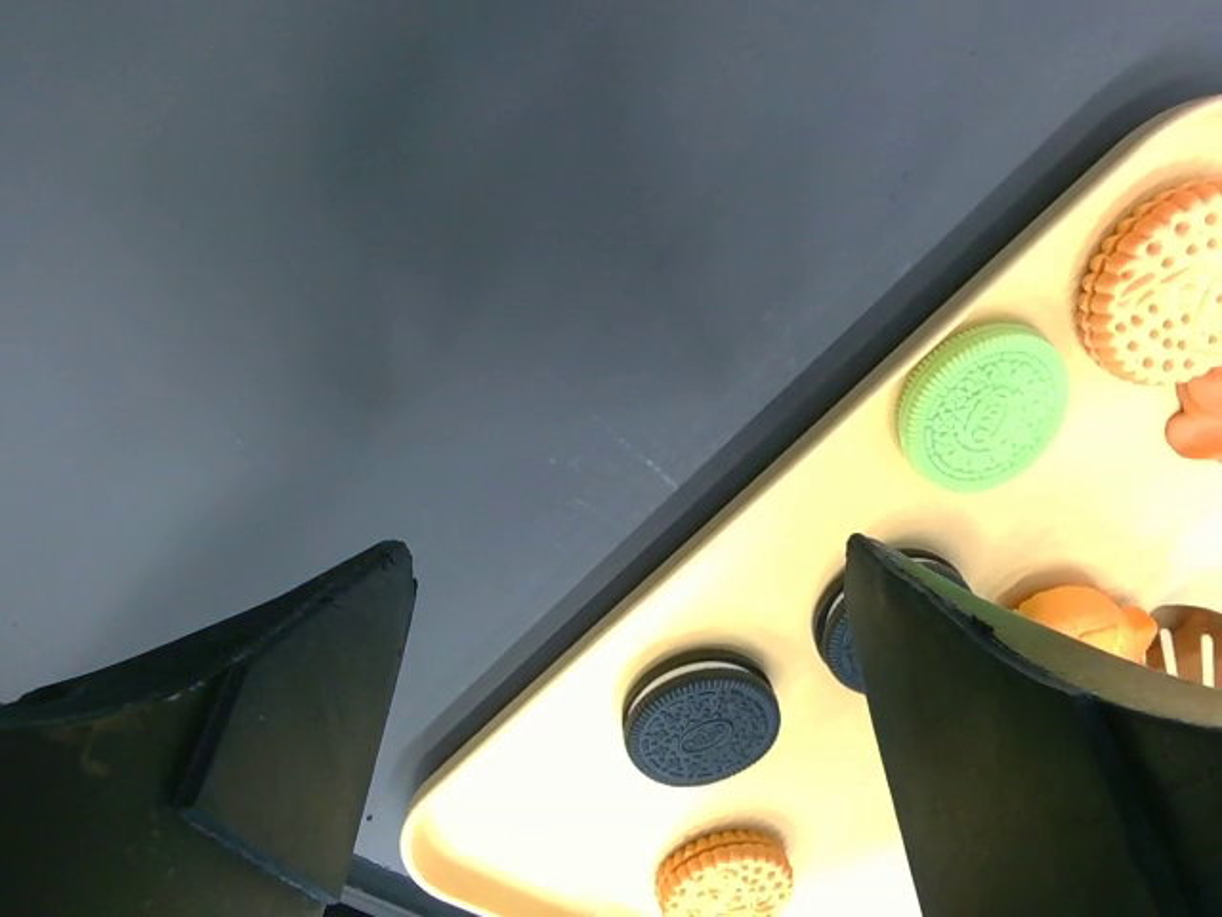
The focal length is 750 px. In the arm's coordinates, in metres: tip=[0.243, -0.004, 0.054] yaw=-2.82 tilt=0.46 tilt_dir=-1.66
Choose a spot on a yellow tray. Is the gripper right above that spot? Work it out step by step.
Yellow tray: at (541, 822)
Spot straight below the gripper: (594, 465)
Offset right in the image ≈ -0.020 m
Offset up in the image ≈ -0.127 m
Image right, in the arm's axes = (cos(yaw), sin(yaw)) = (cos(-2.82), sin(-2.82)) = (-0.949, -0.316)
Image up, in the arm's axes = (-sin(yaw), cos(yaw)) = (0.316, -0.949)
Move = offset right · image right + offset up · image up = -0.020 · (-0.949, -0.316) + (-0.127) · (0.316, -0.949) = (-0.021, 0.127) m
Goal = tip + move = (0.243, -0.004) + (-0.021, 0.127) = (0.222, 0.123) m
Distance to move = √((-0.021)² + 0.127²) = 0.129 m
Lined up (within 0.02 m)? 0.129 ≥ 0.02, so no
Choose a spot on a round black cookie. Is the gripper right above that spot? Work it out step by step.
Round black cookie: at (701, 721)
Spot straight below the gripper: (594, 465)
Offset right in the image ≈ 0.027 m
Offset up in the image ≈ -0.077 m
Image right, in the arm's axes = (cos(yaw), sin(yaw)) = (cos(-2.82), sin(-2.82)) = (-0.949, -0.316)
Image up, in the arm's axes = (-sin(yaw), cos(yaw)) = (0.316, -0.949)
Move = offset right · image right + offset up · image up = 0.027 · (-0.949, -0.316) + (-0.077) · (0.316, -0.949) = (-0.050, 0.065) m
Goal = tip + move = (0.243, -0.004) + (-0.050, 0.065) = (0.193, 0.061) m
Distance to move = √((-0.050)² + 0.065²) = 0.082 m
Lined up (within 0.02 m)? 0.082 ≥ 0.02, so no
